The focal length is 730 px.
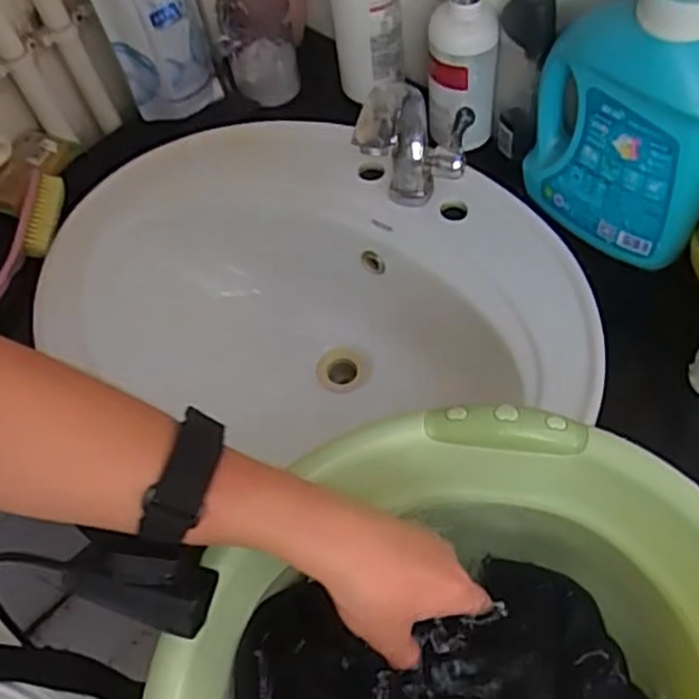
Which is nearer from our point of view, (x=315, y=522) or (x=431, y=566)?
(x=315, y=522)

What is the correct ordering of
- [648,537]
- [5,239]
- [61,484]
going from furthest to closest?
[5,239] > [648,537] > [61,484]

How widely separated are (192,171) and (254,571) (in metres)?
0.469

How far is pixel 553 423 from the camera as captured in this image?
43.9cm

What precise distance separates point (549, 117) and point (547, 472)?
0.386 meters

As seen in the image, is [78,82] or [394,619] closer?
[394,619]

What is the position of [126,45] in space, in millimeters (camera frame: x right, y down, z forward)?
(-222, -304, 793)

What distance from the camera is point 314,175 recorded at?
791 millimetres

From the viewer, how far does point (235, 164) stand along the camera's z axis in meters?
0.797

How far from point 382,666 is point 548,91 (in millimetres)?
529

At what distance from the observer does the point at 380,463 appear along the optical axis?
473 mm

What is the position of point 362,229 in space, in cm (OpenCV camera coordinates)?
(1.5, -12.1, 75.7)

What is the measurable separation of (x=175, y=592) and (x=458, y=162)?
502 millimetres

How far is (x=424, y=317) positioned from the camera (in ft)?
2.592

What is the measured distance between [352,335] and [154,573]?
0.493 metres

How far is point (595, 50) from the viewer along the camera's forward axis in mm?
601

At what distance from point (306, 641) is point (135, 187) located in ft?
1.664

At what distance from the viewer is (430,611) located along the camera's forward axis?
394 millimetres

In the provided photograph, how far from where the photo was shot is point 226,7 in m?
0.836

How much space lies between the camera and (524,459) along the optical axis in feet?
1.490

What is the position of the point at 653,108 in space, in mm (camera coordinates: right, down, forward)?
(242, -190, 577)

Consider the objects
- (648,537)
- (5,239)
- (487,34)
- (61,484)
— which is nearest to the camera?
(61,484)

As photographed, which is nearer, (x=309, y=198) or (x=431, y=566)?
(x=431, y=566)
